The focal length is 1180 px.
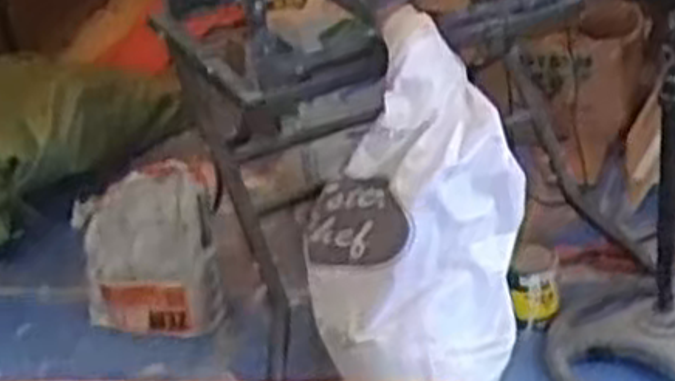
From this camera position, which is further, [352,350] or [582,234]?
[582,234]

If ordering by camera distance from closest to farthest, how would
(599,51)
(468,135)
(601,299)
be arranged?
(468,135), (601,299), (599,51)

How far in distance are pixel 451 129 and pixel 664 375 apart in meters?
0.586

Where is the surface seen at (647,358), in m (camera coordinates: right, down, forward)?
(0.542, 0.294, 2.050)

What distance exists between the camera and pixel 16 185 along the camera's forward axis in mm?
2732

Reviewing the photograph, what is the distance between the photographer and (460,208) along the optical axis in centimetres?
190.1

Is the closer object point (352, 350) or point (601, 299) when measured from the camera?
point (352, 350)

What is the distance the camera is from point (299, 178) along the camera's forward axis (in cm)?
240.3

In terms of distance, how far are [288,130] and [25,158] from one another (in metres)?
0.746

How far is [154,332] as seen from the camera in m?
2.378

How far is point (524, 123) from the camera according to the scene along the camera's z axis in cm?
255.5

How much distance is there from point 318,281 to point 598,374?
1.668ft

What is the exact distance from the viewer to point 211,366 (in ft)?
7.678

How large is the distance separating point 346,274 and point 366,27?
41.4 cm

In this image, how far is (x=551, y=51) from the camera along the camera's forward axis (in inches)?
109.40

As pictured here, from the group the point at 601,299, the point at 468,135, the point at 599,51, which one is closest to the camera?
the point at 468,135

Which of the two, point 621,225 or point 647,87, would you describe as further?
point 647,87

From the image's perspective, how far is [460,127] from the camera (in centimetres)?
188.8

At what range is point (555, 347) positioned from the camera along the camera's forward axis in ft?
6.917

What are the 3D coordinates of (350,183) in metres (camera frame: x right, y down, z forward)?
(0.021, -0.011, 1.894)

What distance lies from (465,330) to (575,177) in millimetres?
882

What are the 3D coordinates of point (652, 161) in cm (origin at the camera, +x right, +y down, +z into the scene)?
(69.3, -6.2, 256.6)

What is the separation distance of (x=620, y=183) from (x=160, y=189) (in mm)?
1000
